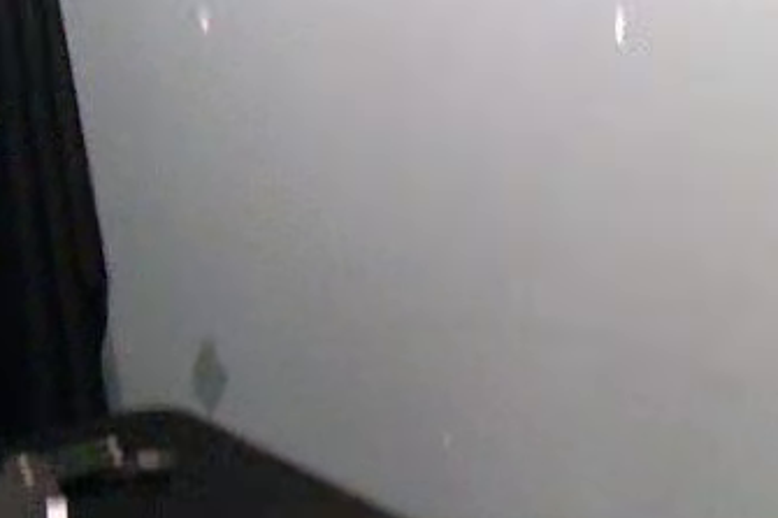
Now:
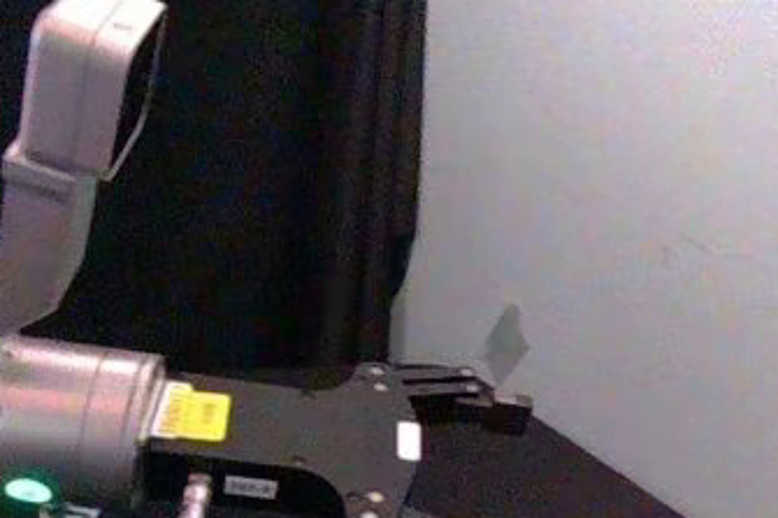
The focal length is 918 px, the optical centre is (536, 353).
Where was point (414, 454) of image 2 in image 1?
out of view
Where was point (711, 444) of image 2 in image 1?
[388, 438]
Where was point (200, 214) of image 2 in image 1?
out of view
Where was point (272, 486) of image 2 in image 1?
out of view
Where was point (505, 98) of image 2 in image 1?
[158, 151]
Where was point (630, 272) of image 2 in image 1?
[295, 300]
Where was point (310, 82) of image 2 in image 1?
out of view
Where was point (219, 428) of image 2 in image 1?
out of view
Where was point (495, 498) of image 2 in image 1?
out of view
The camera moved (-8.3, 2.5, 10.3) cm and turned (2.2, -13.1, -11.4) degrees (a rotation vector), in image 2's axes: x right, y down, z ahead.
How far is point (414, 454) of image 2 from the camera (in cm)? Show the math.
Same point in image 1: out of view, so can't triangulate
Estimated depth ≈ 34.3 cm
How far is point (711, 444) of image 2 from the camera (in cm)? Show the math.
Same point in image 1: (388, 438)
Lens distortion: small
Corrected for the turn = (388, 438) rotated by (-2.2, 13.1, 11.4) degrees = (580, 462)
Shift in x = 580 - 711 = -131 px
Pixels from centre = 580 - 536 = 44 px
Depth = (focal length · move right - pixels from centre · move ahead) / shift = (918 · (-8.3) - 44 · 10.3) / (-131) = (-7619.4 - 453.2) / (-131) = -8072.6 / (-131) = 61.6 cm
